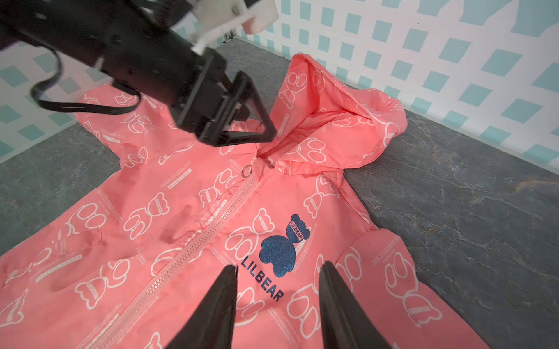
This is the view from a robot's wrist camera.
**Question:** gripper has to go left to reach the pink jacket at x=107, y=280? Write 1 for yes and 0 for no.
**Answer:** 1

**Question:** Which is closest to the pincers, the zipper at x=144, y=299 or the navy bear logo at x=278, y=253?
**Answer:** the navy bear logo

**Question:** In this picture, how far from the camera is the pink jacket at x=107, y=280? A rough figure will do. Write numbers in words.
**Answer:** twenty-three centimetres

